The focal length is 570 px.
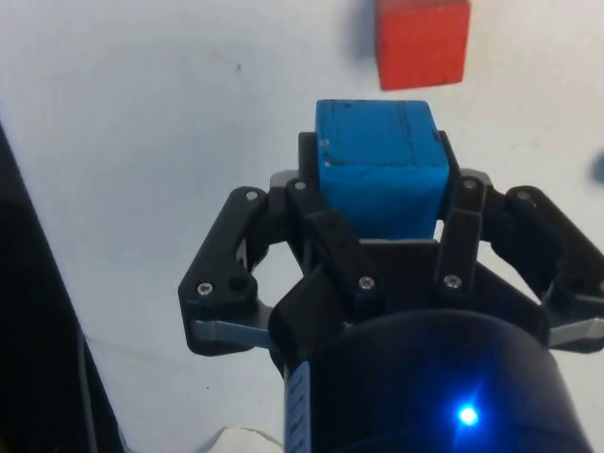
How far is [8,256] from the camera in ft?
1.778

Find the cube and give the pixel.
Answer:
(378, 166)

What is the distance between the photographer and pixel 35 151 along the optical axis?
453 mm

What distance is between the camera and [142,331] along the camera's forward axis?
608mm

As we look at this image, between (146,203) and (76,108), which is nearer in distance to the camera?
(76,108)

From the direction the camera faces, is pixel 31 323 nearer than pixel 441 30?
No

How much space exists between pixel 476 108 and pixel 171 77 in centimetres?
21.9

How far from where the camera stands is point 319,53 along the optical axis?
1.286ft

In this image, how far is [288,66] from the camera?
0.399 m

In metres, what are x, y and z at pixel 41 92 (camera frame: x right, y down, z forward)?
(-0.189, -0.104, 0.417)

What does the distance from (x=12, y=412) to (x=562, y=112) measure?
86.4 cm

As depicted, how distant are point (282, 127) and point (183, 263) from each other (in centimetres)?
17.7

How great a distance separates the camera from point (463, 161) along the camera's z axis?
1.483ft

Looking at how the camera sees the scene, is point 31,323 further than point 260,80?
Yes

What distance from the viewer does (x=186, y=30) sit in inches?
15.09

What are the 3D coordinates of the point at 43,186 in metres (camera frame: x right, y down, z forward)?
(-0.214, -0.042, 0.477)

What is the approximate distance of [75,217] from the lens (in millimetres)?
499

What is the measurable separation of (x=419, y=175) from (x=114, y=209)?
1.205 feet
